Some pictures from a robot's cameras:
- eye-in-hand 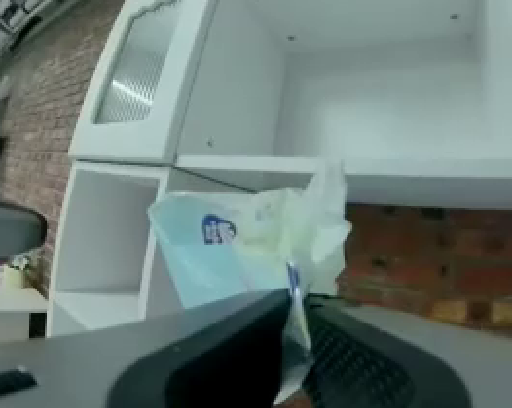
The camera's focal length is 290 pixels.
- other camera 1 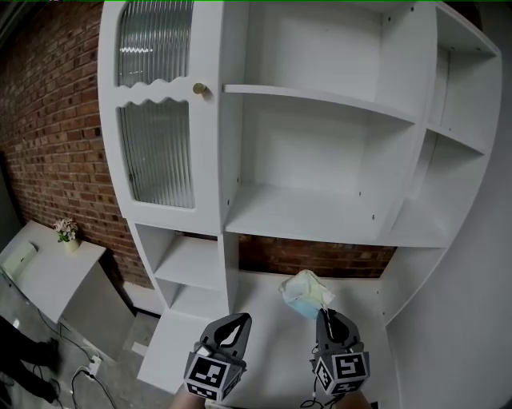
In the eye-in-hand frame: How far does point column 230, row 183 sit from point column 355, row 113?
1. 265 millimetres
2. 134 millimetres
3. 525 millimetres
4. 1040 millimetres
1.
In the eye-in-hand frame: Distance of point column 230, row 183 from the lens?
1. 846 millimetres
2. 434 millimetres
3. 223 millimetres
2.
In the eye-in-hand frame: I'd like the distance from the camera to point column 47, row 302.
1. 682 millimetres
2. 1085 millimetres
2.
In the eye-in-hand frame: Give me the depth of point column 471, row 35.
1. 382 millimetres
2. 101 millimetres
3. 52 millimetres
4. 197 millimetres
1.
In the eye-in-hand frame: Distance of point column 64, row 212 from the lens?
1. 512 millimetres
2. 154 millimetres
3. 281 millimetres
1.
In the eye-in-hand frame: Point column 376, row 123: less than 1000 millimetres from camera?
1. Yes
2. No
1.
